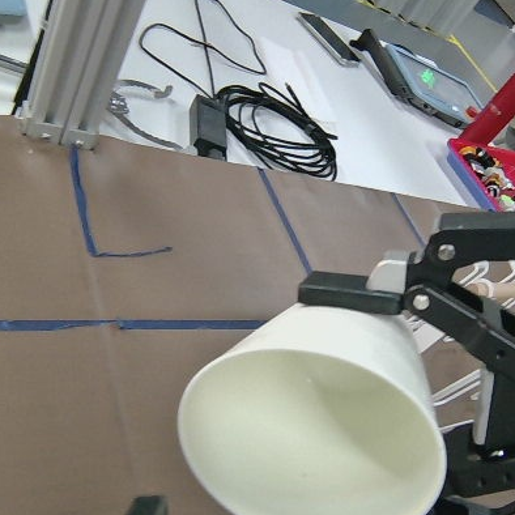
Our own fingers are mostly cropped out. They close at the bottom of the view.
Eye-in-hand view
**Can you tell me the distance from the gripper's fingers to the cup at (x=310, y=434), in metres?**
roughly 0.100 m

